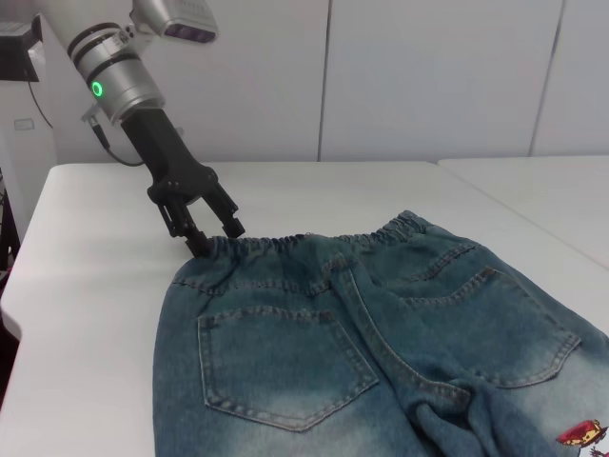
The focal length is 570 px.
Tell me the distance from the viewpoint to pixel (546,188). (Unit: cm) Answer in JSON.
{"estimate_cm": 85.0}
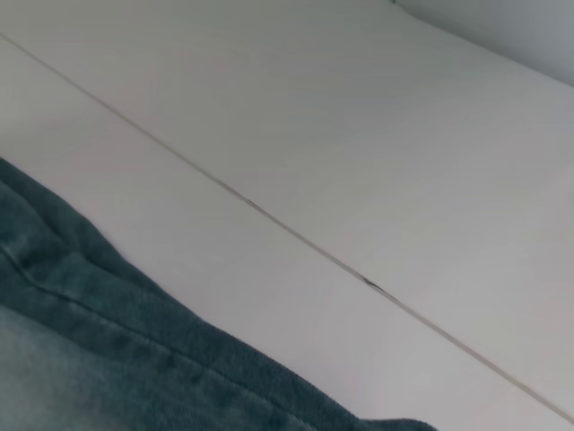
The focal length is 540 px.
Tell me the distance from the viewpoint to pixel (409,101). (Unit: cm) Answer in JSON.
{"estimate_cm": 59.5}
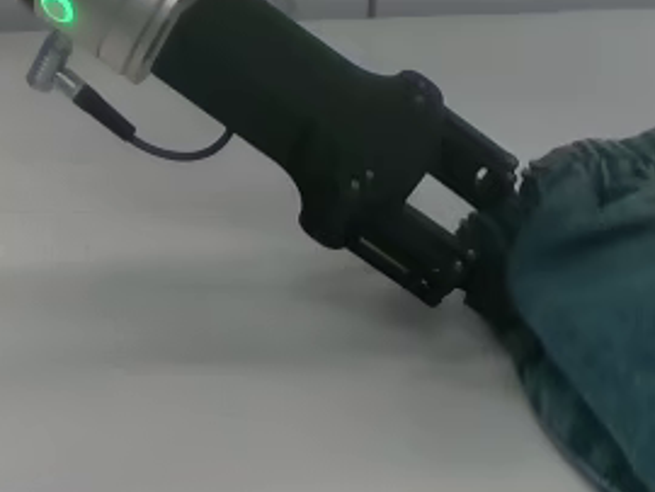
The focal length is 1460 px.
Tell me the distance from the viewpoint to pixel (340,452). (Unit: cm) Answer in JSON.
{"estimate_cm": 43.0}
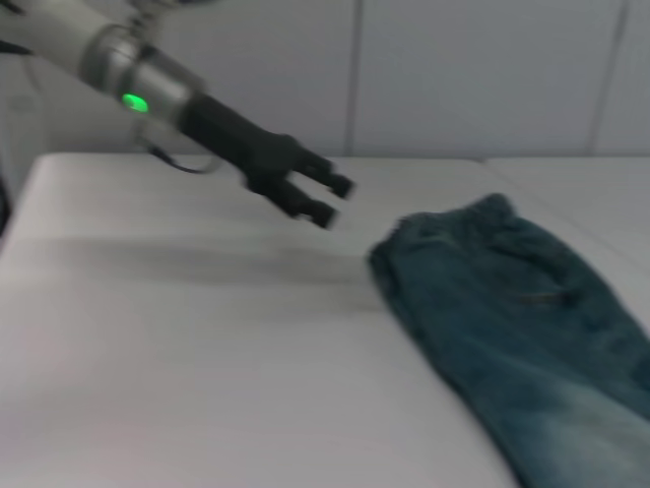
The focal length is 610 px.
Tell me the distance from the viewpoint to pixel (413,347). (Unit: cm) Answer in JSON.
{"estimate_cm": 44.1}
